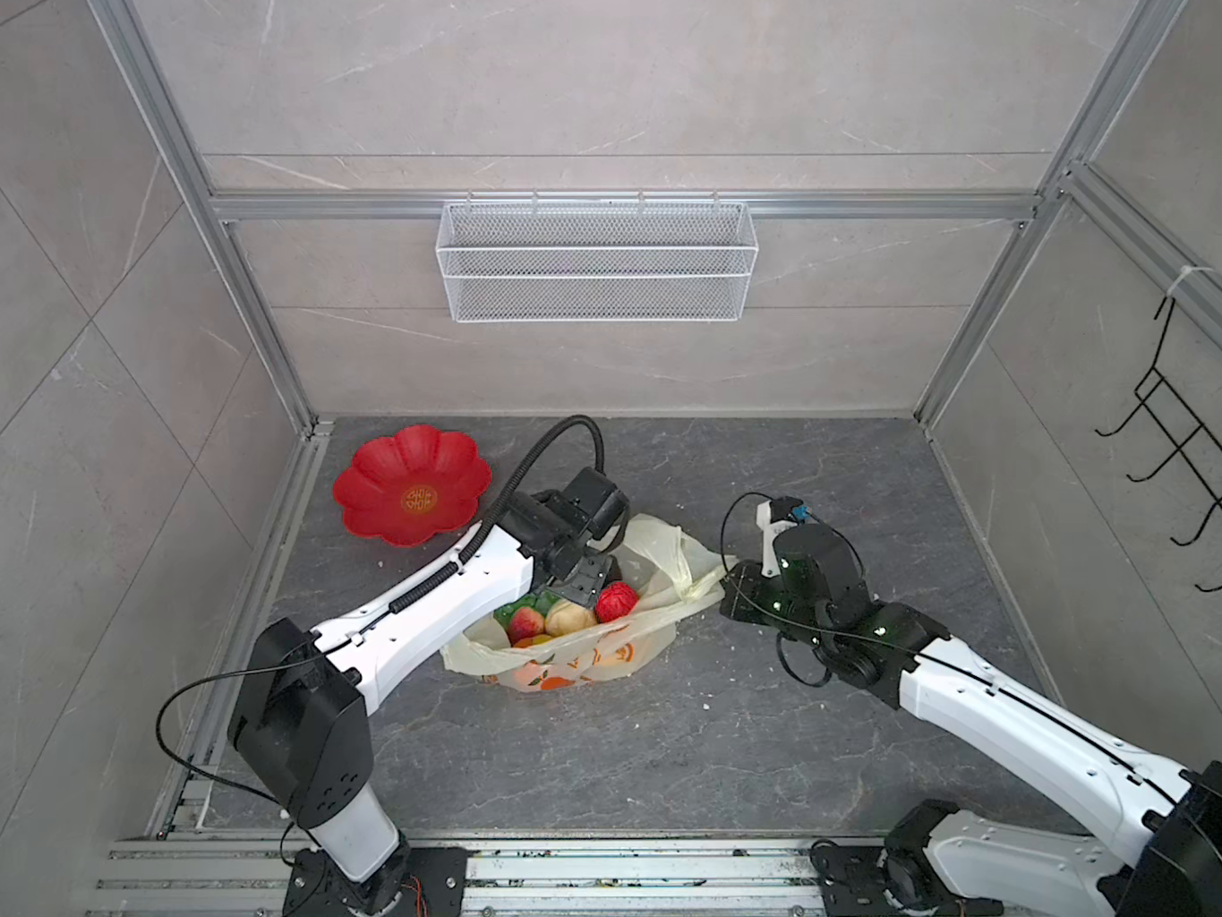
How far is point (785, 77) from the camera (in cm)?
81.6
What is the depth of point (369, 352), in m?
1.156
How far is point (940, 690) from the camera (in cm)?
52.7
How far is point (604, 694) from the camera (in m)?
0.897
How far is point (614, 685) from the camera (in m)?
0.901
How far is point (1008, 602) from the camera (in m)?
1.041
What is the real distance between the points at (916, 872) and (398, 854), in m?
0.518
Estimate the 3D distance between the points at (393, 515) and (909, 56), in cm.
95.8
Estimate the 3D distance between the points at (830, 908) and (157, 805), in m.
0.850
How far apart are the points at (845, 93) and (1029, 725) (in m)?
0.757
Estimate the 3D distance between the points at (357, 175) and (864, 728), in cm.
102.7
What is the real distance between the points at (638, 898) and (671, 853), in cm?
6.5
